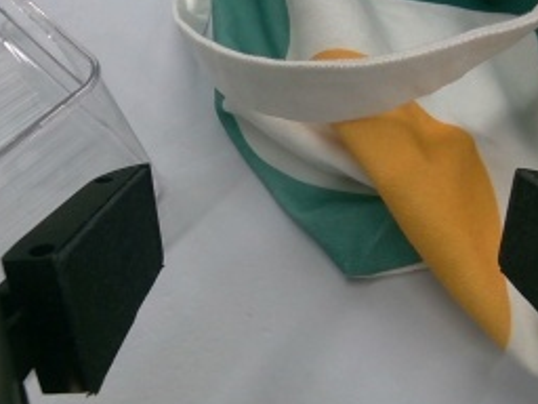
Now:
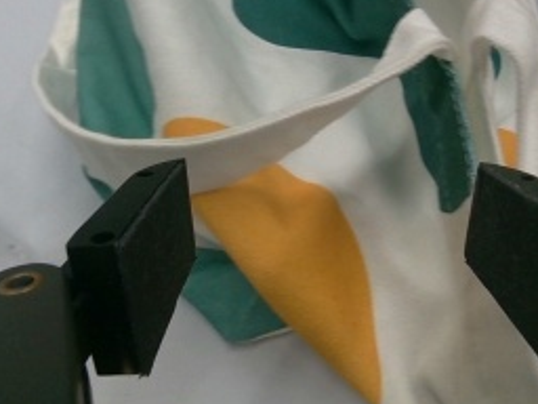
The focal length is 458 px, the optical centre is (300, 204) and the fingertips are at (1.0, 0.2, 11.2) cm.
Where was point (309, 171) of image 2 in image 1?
[445, 113]
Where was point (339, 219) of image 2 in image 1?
[476, 161]
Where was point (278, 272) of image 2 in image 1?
[421, 201]
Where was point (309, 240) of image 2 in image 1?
[450, 176]
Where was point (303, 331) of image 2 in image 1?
[437, 263]
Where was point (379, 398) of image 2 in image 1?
[507, 337]
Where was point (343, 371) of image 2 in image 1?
[476, 305]
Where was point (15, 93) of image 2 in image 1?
[144, 36]
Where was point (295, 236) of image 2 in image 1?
[437, 170]
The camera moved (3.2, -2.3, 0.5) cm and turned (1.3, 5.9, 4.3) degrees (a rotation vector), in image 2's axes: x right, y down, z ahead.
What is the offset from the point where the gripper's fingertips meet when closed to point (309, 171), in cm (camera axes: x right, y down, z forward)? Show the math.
Same point in image 1: (445, 113)
Lens distortion: small
With the camera's turn undone = (445, 113) rotated by (-1.3, -5.9, -4.3) degrees = (388, 117)
Parallax in x = 388 - 309 = 79 px
Pixels from centre = 388 - 300 = 88 px
Depth = (focal length * move right - pixels from centre * move ahead) / parallax = (458 * 3.2 - 88 * 0.5) / 79 = (1465.6 - 44) / 79 = 1421.6 / 79 = 18.0 cm
Right of the camera = (x - centre x) * depth / focal length = (309 - 300) * 18.0 / 458 = 0.4 cm
Down from the camera = (y - centre y) * depth / focal length = (171 - 204) * 18.0 / 458 = -1.3 cm
Offset = (right, down, depth) - fingertips = (0.4, -1.3, 18.0) - (1.0, 0.2, 11.2) = (-0.6, -1.5, 6.8) cm
Between the fingers? no
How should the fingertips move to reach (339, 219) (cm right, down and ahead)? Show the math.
Same point in image 1: (476, 161)
Lens distortion: small
With the camera's turn undone = (476, 161) rotated by (-1.3, -5.9, -4.3) degrees = (420, 162)
Parallax in x = 420 - 339 = 81 px
Pixels from centre = 420 - 300 = 120 px
Depth = (focal length * move right - pixels from centre * move ahead) / parallax = (458 * 3.2 - 120 * 0.5) / 81 = (1465.6 - 60) / 81 = 1405.6 / 81 = 17.4 cm
Right of the camera = (x - centre x) * depth / focal length = (339 - 300) * 17.4 / 458 = 1.5 cm
Down from the camera = (y - centre y) * depth / focal length = (219 - 204) * 17.4 / 458 = 0.6 cm
Offset = (right, down, depth) - fingertips = (1.5, 0.6, 17.4) - (1.0, 0.2, 11.2) = (0.5, 0.4, 6.2) cm
Between the fingers? no
